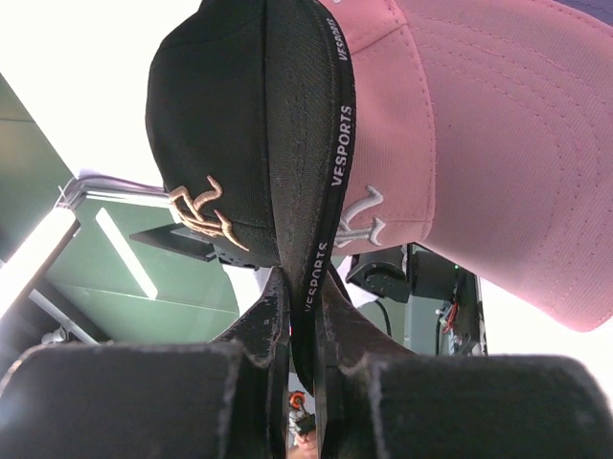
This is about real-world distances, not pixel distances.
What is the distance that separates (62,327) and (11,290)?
6.247ft

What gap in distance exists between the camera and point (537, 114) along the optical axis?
0.469ft

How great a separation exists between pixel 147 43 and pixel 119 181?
447 millimetres

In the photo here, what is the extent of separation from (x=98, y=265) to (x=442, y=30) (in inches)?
81.95

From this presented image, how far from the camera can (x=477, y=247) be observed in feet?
0.56

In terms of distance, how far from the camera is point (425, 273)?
48.9 centimetres

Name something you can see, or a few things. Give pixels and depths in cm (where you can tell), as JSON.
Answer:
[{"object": "black hat", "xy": [239, 105]}, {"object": "pink hat", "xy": [479, 143], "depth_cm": 15.3}]

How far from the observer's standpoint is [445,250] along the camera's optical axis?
182mm

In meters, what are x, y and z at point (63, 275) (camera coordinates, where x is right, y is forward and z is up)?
(-1.366, 2.060, -0.259)

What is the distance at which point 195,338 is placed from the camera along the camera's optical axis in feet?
7.71

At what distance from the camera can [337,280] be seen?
0.13 metres

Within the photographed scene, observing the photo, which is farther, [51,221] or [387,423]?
[51,221]

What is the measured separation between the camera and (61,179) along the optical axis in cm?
135.5

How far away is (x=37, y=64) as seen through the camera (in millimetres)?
749

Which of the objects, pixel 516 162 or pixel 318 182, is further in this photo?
pixel 516 162

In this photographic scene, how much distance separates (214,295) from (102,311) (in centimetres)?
95.2

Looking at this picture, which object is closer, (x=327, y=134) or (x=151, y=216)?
(x=327, y=134)

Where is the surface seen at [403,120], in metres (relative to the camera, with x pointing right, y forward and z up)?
(0.040, 0.157, 0.046)
